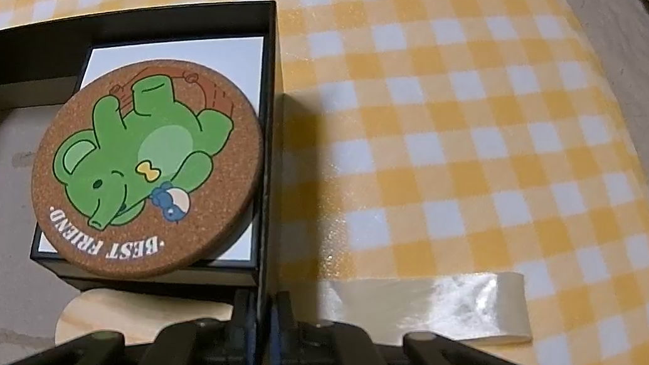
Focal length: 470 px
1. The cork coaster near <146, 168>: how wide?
9.6 cm
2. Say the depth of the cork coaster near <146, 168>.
17.4 cm
